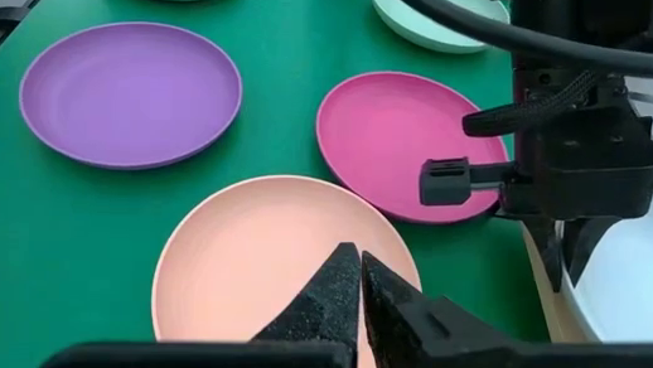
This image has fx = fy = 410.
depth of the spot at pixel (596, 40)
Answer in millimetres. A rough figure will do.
210 millimetres

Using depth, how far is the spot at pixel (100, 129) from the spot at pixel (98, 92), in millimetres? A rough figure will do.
47 millimetres

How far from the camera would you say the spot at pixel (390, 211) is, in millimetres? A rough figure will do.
355 millimetres

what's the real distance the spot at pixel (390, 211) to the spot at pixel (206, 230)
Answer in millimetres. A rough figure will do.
154 millimetres

